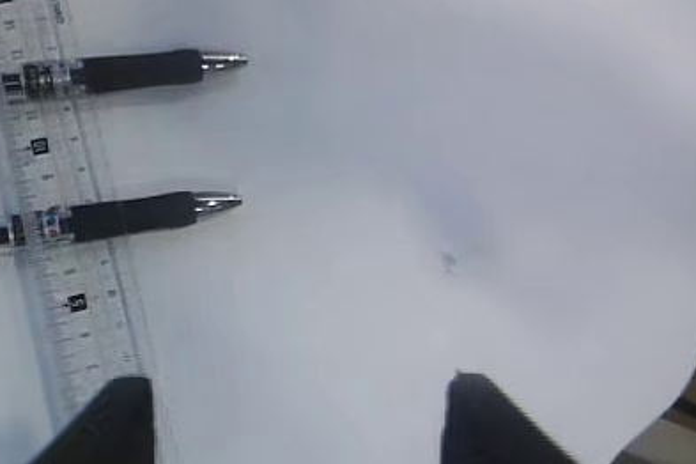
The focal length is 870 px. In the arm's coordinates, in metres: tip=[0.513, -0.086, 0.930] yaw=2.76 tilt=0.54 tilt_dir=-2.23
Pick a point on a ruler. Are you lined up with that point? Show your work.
Ruler: pixel (55, 211)
Where the gripper would land: (212, 381)
Error right in the image ≈ -0.050 m
Error up in the image ≈ 0.053 m
Image right, in the arm's axes = (cos(yaw), sin(yaw)) = (cos(2.76), sin(2.76)) = (-0.928, 0.372)
Image up, in the arm's axes = (-sin(yaw), cos(yaw)) = (-0.372, -0.928)
Move = error right × image right + error up × image up = -0.050 × (-0.928, 0.372) + 0.053 × (-0.372, -0.928) = (0.027, -0.068) m
Target = tip + move = (0.513, -0.086) + (0.027, -0.068) = (0.540, -0.154) m
Distance to move = √(0.027² + (-0.068)²) = 0.073 m
Lined up (within 0.02 m)? 0.073 ≥ 0.02, so no
